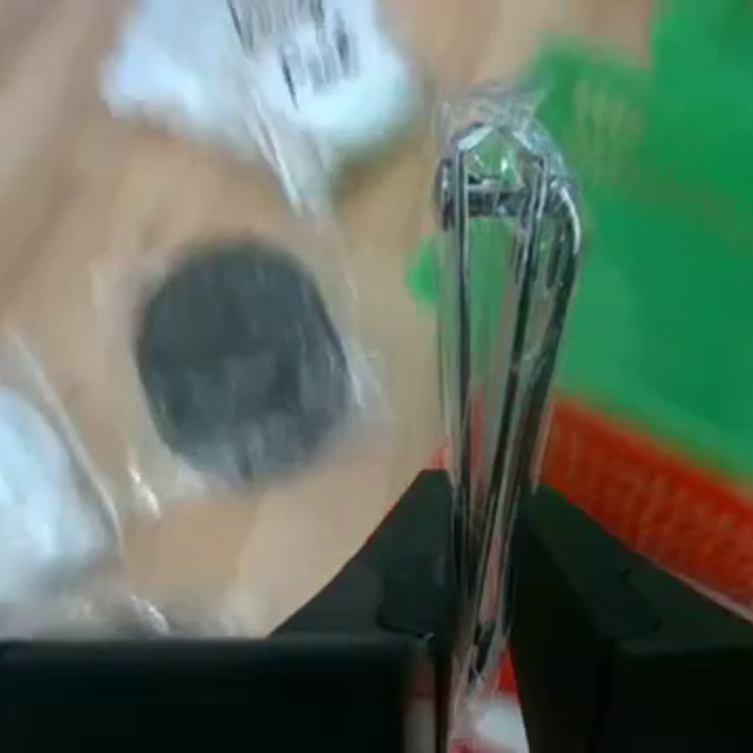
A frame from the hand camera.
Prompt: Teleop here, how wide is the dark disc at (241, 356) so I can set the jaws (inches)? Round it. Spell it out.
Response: Three inches.

